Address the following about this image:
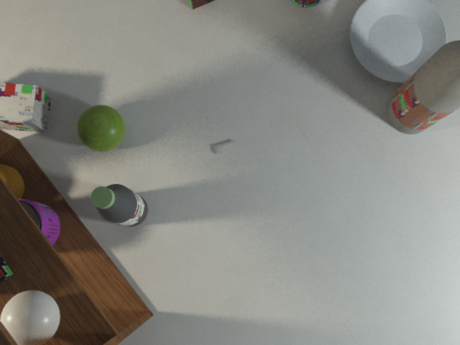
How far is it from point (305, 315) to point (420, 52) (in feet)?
1.737

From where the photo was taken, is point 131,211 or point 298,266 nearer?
point 131,211

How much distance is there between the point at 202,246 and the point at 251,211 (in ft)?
0.352

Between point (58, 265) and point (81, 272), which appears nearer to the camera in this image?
point (58, 265)

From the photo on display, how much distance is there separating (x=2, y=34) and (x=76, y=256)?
1.456 ft

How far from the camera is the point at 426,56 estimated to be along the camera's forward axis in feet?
3.338

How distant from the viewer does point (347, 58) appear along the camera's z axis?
102.8 cm

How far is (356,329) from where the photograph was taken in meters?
0.956

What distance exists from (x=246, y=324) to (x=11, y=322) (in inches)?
17.58

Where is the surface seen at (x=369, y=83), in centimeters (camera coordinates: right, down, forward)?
(26.1, -16.7, 102.1)

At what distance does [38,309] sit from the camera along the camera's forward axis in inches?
24.75

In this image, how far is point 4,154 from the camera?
39.06 inches

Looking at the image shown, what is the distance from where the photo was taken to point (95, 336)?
681mm

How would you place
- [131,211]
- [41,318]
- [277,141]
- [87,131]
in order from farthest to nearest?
[277,141], [87,131], [131,211], [41,318]

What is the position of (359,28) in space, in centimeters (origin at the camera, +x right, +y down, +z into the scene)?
(24.0, -26.9, 102.0)

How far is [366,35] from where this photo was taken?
1028 mm

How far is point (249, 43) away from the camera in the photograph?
1032 mm
